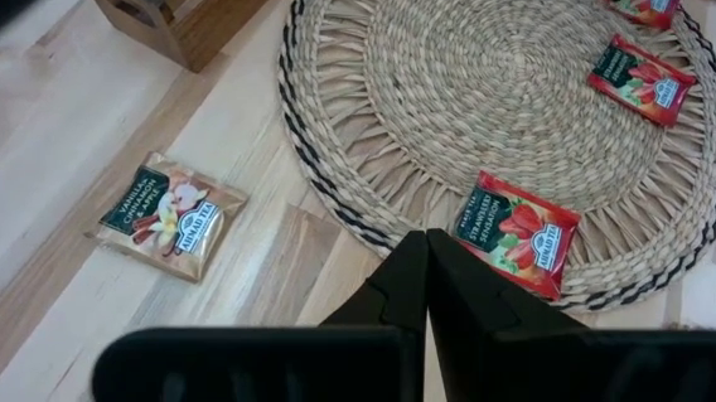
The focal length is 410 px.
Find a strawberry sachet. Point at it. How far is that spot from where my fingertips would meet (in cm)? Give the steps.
Where the fingertips would meet: at (428, 251), depth ≈ 11.0 cm
Strawberry sachet: at (516, 229), depth ≈ 27.5 cm
Ahead = object depth − fingertip depth = 27.5 − 11.0 = 16.5 cm
Right of the fingertips ≈ 7.5 cm
Down from the fingertips ≈ 1.5 cm
Total distance = √(ahead² + right² + down²) = √(16.5² + 7.5² + 1.5²) = 18.2 cm
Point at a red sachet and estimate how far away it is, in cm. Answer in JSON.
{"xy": [647, 5], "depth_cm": 36.5}
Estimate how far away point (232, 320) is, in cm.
24.0
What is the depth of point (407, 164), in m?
0.288
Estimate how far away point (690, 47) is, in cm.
36.0
